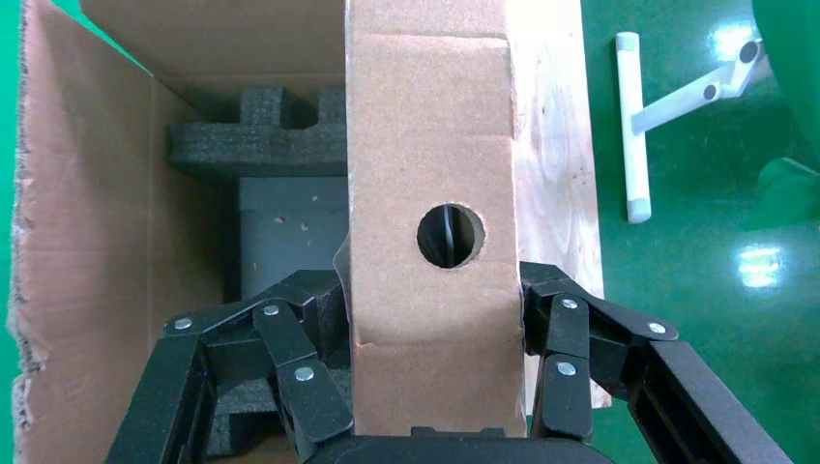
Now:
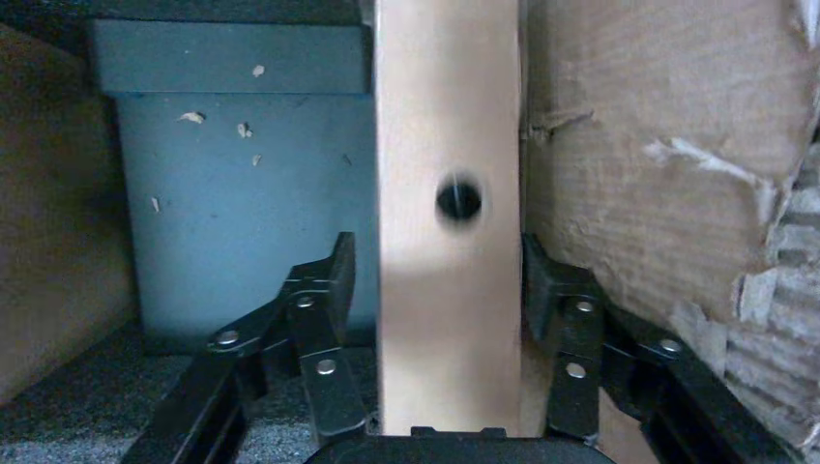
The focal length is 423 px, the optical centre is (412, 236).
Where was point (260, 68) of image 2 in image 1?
[316, 196]
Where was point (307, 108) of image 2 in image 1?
[338, 215]
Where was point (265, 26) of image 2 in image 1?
[319, 177]
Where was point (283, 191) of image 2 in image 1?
[323, 259]
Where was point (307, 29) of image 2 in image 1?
[339, 178]
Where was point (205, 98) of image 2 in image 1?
[286, 211]
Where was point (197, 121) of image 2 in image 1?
[280, 222]
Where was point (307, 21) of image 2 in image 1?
[339, 174]
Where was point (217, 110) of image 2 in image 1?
[291, 217]
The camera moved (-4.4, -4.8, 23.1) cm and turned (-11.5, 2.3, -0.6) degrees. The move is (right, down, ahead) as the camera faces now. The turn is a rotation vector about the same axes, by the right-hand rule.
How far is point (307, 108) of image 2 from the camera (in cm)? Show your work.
In image 1: (338, 215)
Lens distortion: small
Without the rotation = (338, 215) rotated by (11.5, -2.3, 0.6) degrees = (318, 126)
Disparity in y = 126 - 108 = 18 px
Pixels from centre = 126 - 236 = -110 px
Depth = (focal length * move down - pixels from centre * move ahead) / disparity = (423 * (-4.8) - (-110) * 23.1) / 18 = (-2030.4 - (-2541)) / 18 = 510.6 / 18 = 28.4 cm
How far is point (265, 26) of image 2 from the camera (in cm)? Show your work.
In image 1: (319, 177)
Lens distortion: small
Without the rotation = (319, 177) rotated by (11.5, -2.3, 0.6) degrees = (297, 84)
Disparity in y = 84 - 26 = 58 px
Pixels from centre = 84 - 236 = -152 px
Depth = (focal length * move down - pixels from centre * move ahead) / disparity = (423 * (-4.8) - (-152) * 23.1) / 58 = (-2030.4 - (-3511.2)) / 58 = 1480.8 / 58 = 25.5 cm
